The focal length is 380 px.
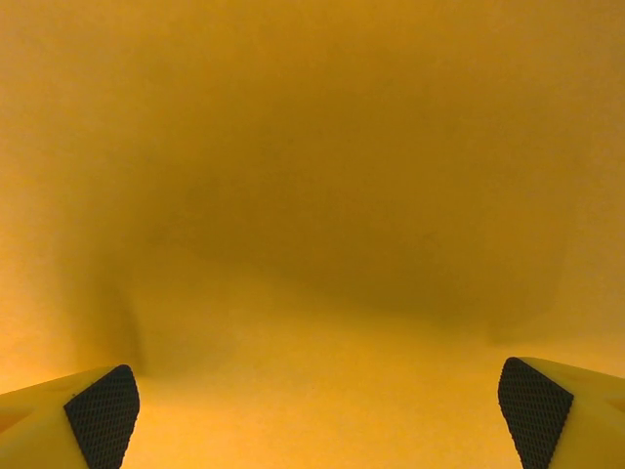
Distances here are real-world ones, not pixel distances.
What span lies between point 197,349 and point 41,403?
3.7cm

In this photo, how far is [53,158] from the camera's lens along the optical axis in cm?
8.4

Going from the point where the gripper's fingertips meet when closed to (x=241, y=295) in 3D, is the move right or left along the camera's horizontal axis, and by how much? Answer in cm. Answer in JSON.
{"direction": "left", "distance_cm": 2.0}

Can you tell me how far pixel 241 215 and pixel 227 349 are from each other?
3.8 centimetres

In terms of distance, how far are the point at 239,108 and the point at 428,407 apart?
0.325 ft

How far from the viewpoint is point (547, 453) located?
0.251 ft

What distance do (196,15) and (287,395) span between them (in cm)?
9.7

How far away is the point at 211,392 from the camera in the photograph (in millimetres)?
107

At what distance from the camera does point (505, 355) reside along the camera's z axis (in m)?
0.109

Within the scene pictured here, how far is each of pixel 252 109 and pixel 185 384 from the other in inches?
2.99

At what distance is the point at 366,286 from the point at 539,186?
49mm

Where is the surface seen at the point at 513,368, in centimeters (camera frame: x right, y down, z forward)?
(4.6, 3.1, 8.8)

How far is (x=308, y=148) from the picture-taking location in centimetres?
8.7

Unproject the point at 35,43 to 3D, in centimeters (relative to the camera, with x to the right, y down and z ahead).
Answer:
(-5.6, -3.9, 7.6)

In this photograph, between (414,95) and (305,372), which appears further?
(305,372)

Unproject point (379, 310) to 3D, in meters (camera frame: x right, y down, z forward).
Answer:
(0.017, 0.020, 0.102)

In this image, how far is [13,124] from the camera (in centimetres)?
8.1

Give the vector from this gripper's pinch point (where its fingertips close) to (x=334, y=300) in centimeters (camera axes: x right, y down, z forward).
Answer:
(0.4, -1.8, 0.7)

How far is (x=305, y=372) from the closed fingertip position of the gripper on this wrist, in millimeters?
14

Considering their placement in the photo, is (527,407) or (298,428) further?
(298,428)

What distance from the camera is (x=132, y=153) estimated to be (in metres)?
0.084

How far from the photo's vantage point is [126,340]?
0.100 meters

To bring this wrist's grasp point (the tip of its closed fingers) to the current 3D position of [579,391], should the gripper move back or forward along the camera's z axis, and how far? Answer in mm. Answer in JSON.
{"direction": "back", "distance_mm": 23}

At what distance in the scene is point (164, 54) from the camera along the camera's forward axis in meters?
0.078
